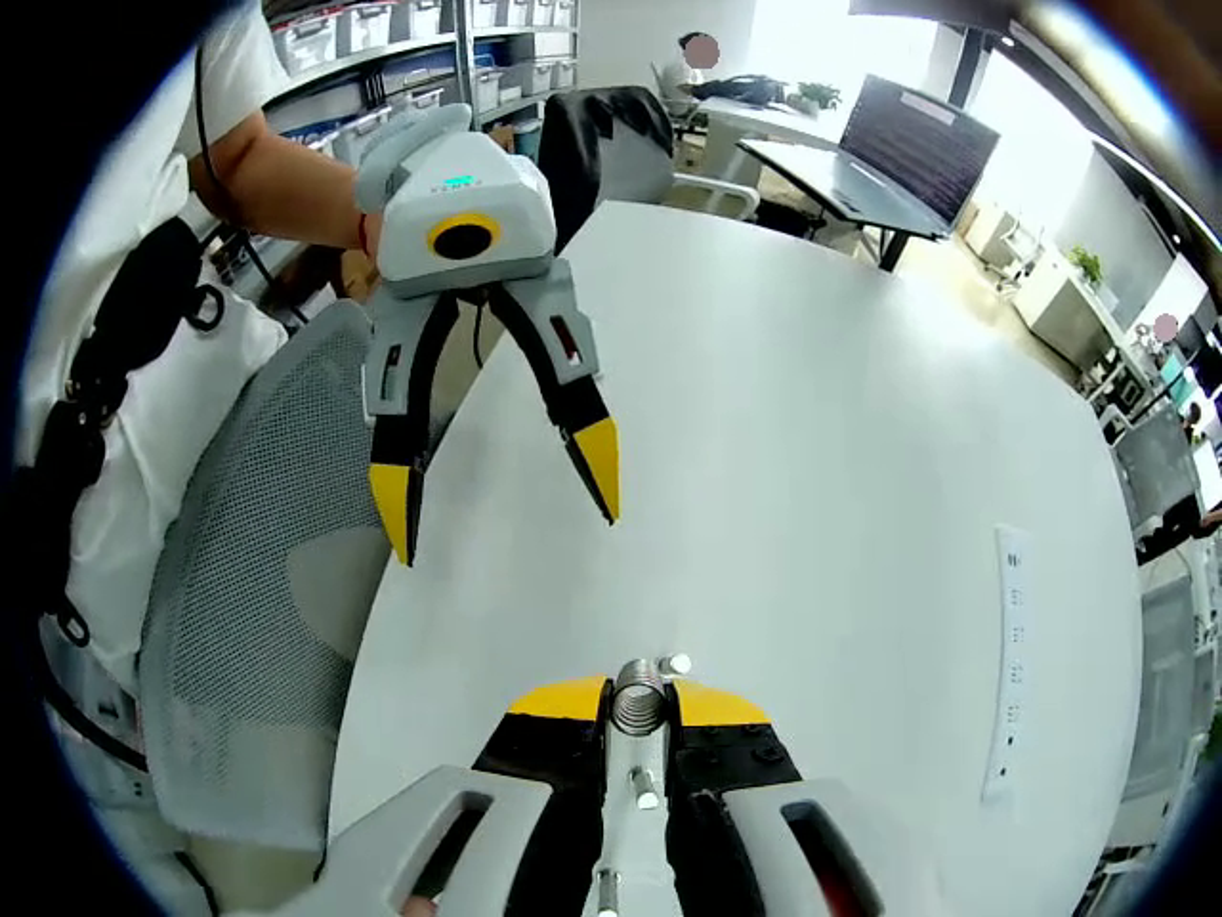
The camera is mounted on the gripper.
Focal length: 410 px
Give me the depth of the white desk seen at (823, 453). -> 0.335 meters or so.
